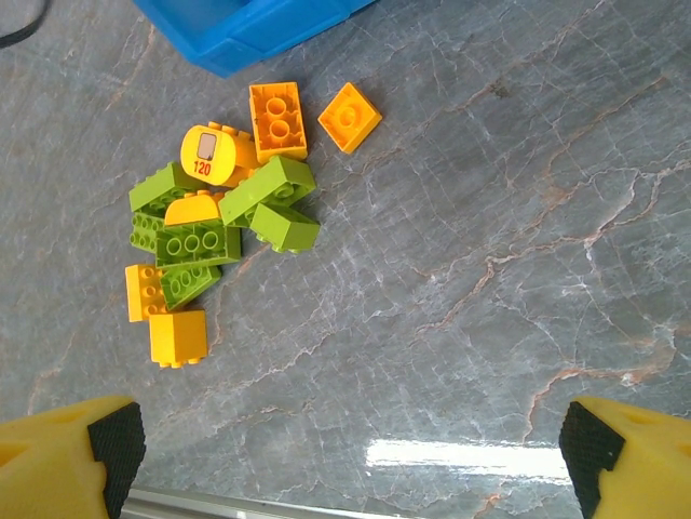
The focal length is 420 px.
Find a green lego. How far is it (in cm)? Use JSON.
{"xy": [284, 181], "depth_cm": 26.7}
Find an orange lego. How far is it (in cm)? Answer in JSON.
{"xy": [349, 119], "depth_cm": 27.1}
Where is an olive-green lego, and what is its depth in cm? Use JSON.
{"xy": [152, 195], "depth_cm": 34.6}
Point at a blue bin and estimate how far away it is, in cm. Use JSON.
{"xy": [224, 37], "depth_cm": 26.6}
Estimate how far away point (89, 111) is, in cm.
46.9
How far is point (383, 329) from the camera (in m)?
0.264
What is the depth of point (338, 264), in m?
0.283
